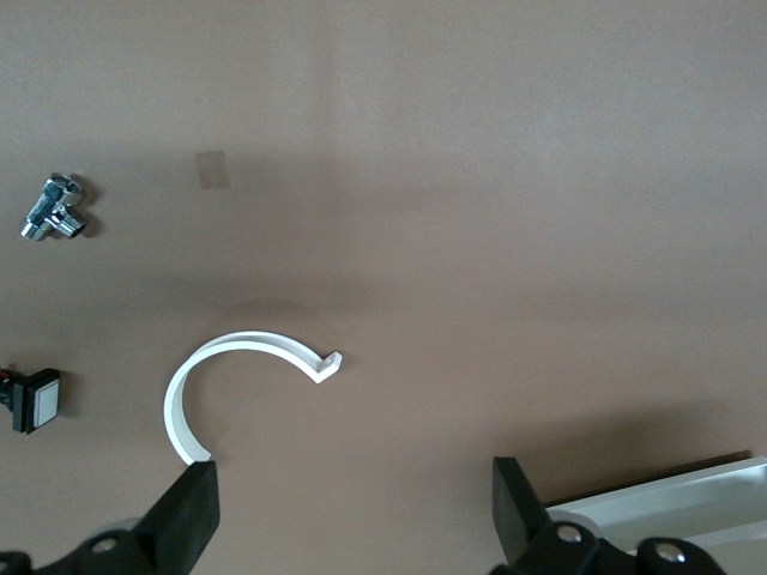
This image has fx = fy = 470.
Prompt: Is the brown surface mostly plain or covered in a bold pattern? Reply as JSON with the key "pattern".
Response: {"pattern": "mostly plain"}

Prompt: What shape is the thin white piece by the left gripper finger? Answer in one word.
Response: Curved

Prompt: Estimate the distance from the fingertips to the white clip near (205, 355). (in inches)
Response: 11.3 inches.

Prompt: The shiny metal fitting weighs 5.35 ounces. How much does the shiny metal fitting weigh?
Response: 5.35 ounces

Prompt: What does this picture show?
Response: A brownish surface holds a shiny metal fitting, a white curved piece, a small black object with a pale face and part of a white container, with black gripper fingers at the bottom.

